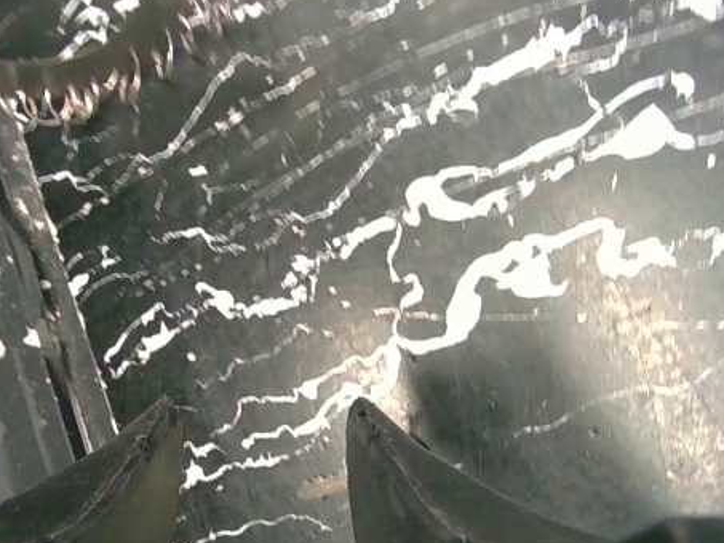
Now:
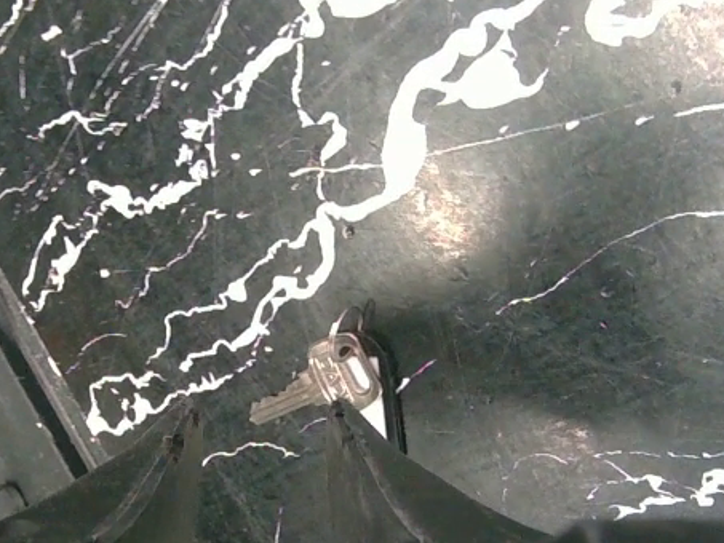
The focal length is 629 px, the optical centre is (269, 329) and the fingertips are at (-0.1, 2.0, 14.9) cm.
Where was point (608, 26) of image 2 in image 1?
[609, 264]
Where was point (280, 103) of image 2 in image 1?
[376, 260]
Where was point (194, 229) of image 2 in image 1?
[283, 336]
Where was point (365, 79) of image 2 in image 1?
[443, 259]
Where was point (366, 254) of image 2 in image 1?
[422, 379]
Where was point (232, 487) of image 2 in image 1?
out of view
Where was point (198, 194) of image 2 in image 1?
[295, 311]
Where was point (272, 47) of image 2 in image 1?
[378, 222]
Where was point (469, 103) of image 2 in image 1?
[515, 291]
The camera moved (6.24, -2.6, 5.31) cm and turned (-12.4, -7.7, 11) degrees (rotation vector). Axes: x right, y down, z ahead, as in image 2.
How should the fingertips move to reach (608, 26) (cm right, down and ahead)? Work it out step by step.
In image 1: (609, 264)
Lens distortion: small
With the camera's turn undone = (609, 264) rotated by (12.4, 7.7, -11) degrees = (717, 24)
Parallax in x = 717 - 608 = 109 px
Pixels from centre = 717 - 269 = 448 px
Depth = (focal length * move right - pixels from centre * move ahead) / parallax = (629 * 6.24 - 448 * 5.31) / 109 = (3924.96 - 2378.88) / 109 = 1546.08 / 109 = 14.2 cm
Right of the camera = (x - centre x) * depth / focal length = (608 - 269) * 14.2 / 629 = 7.7 cm
Down from the camera = (y - centre y) * depth / focal length = (26 - 329) * 14.2 / 629 = -6.8 cm
From the fingertips = (right, down, depth) - fingertips = (7.7, -6.8, 14.2) - (-0.1, 2.0, 14.9) = (7.8, -8.8, -0.7) cm
Between the fingers? no
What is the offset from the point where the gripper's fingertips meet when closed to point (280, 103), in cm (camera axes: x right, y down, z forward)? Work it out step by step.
In image 1: (376, 260)
Lens distortion: small
With the camera's turn undone = (376, 260) rotated by (12.4, 7.7, -11) degrees = (443, 83)
Parallax in x = 443 - 280 = 163 px
Pixels from centre = 443 - 269 = 174 px
Depth = (focal length * move right - pixels from centre * move ahead) / parallax = (629 * 6.24 - 174 * 5.31) / 163 = (3924.96 - 923.94) / 163 = 3001.02 / 163 = 18.4 cm
Right of the camera = (x - centre x) * depth / focal length = (280 - 269) * 18.4 / 629 = 0.3 cm
Down from the camera = (y - centre y) * depth / focal length = (103 - 329) * 18.4 / 629 = -6.6 cm
From the fingertips = (right, down, depth) - fingertips = (0.3, -6.6, 18.4) - (-0.1, 2.0, 14.9) = (0.4, -8.6, 3.5) cm
Between the fingers? no
